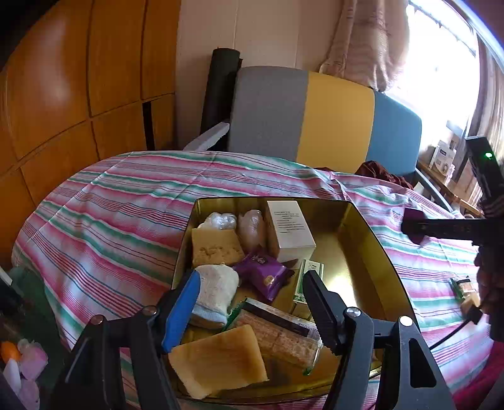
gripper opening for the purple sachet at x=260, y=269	6cm
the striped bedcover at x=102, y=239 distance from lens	27cm
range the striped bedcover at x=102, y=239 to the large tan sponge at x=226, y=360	30cm
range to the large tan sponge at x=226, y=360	12cm
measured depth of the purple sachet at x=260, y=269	23cm
